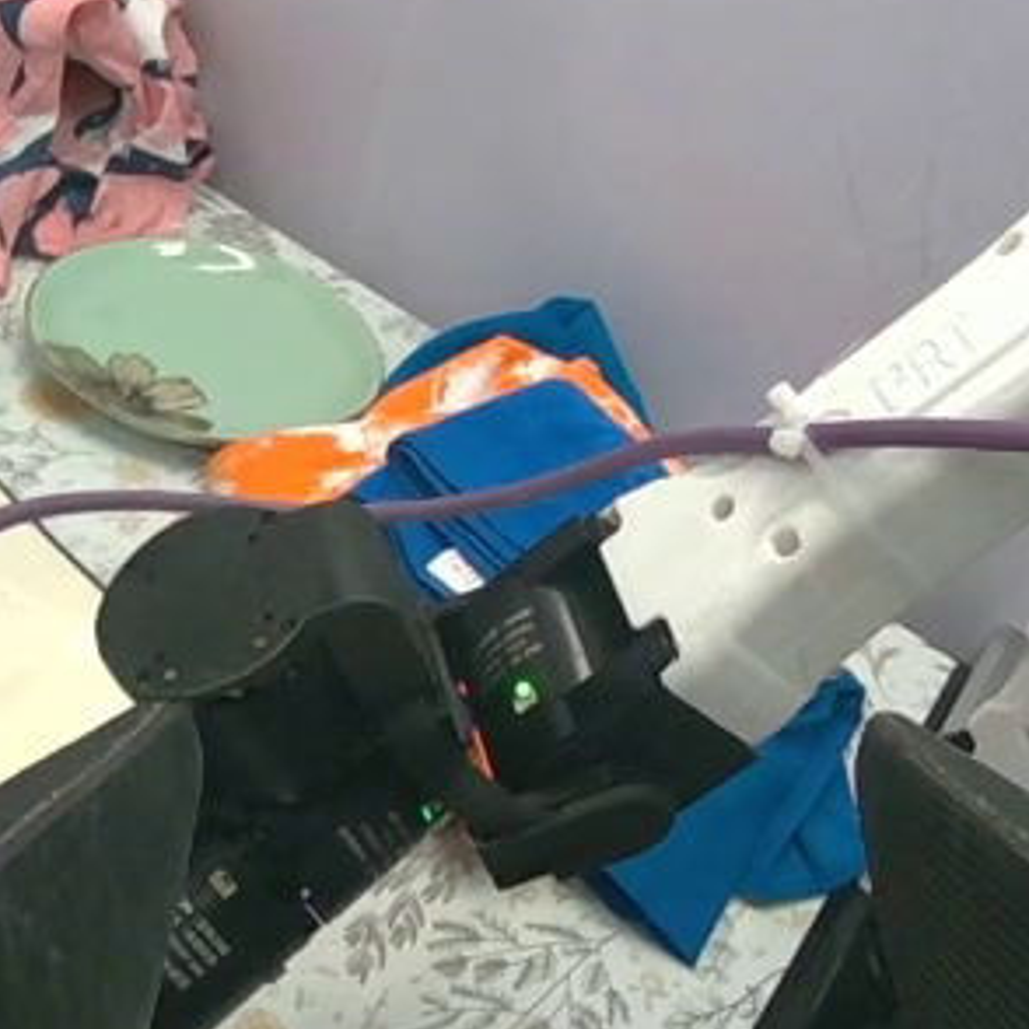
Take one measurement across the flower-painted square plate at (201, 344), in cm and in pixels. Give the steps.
True span ≈ 19.3 cm
Edges: (33, 343), (372, 343)
Span in the image = 372 − 33 = 339 px
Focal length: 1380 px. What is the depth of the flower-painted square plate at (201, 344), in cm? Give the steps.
Depth = focal length × true span ÷ span in the image = 1380 × 19.3 ÷ 339 = 78.6 cm
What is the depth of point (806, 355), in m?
0.807
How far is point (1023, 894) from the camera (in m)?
0.098
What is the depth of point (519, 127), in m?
0.841
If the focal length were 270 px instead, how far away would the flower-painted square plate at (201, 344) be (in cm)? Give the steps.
Depth = focal length × true span ÷ span in the image = 270 × 19.3 ÷ 339 = 15.4 cm
